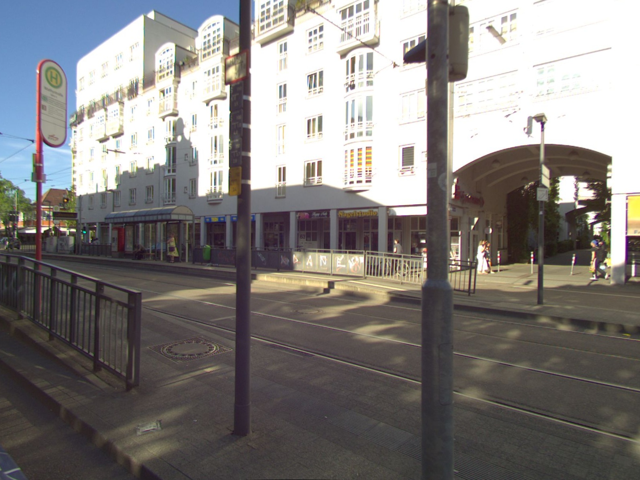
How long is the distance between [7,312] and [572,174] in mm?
29673

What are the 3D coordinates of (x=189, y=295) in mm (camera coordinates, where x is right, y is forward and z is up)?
(-3724, 11175, -1550)

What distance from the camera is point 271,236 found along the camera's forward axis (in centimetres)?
3163

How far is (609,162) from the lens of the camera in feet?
63.7

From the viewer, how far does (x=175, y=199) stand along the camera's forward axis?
37074mm

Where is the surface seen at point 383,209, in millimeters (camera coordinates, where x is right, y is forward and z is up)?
(3485, 22227, 1668)

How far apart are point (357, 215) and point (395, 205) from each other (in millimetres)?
2499

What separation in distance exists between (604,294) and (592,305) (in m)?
4.12

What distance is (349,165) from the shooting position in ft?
76.7

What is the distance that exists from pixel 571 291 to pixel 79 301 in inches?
607

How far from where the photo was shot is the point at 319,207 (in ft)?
81.7

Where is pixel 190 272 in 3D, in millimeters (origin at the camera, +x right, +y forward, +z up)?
(-5674, 17157, -1386)

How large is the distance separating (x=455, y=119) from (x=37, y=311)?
675 cm

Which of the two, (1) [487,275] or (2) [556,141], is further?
(1) [487,275]

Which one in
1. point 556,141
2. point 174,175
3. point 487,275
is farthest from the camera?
point 174,175

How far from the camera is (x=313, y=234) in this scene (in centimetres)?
2910

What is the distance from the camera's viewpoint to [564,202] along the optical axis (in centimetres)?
5225

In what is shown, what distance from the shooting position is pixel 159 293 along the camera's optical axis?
37.3 feet

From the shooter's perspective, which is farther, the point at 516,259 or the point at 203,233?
the point at 203,233

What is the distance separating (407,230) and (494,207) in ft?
21.6

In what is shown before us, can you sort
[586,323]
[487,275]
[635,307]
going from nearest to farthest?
1. [586,323]
2. [635,307]
3. [487,275]

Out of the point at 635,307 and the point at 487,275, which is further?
the point at 487,275

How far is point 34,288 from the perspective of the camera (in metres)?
5.41
